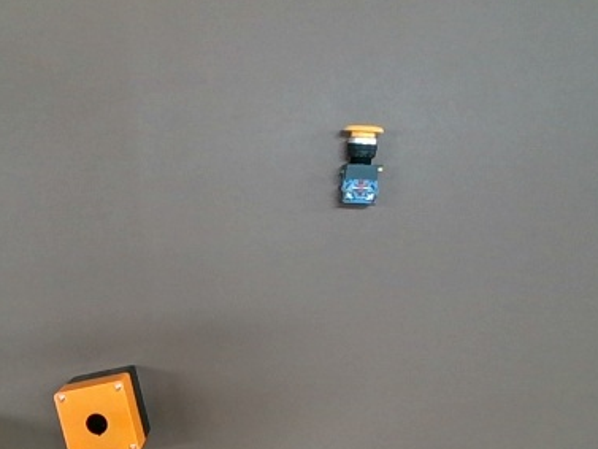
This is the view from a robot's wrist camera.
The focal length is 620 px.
What's the distance from my viewpoint to the spot at column 181, row 138, in mm? A rough figure will do. Answer: 635 millimetres.
At what distance from the camera does the spot at column 505, row 173 appear, in mm? A rough figure will do. Answer: 655 millimetres.
What's the camera's distance to the spot at column 479, row 32, in mm? A rough figure will do. Answer: 648 millimetres.
depth of the spot at column 197, row 419
Give it in mm. A rough figure will do. Answer: 646 millimetres.
What is the distance between the spot at column 207, row 0 and the spot at column 489, row 403, measured point to point, in mm? A rough figure will do. Answer: 512 millimetres.
distance from camera to the spot at column 207, row 0, in mm? A rough figure will do. Answer: 631 millimetres.
From this vantage point, how far off is the spot at column 489, row 403, in mm? A rough figure will do. Answer: 663 millimetres.
In this picture, how far from the camera is the spot at column 471, row 135, in mm? A rough figure will do. Answer: 651 millimetres.
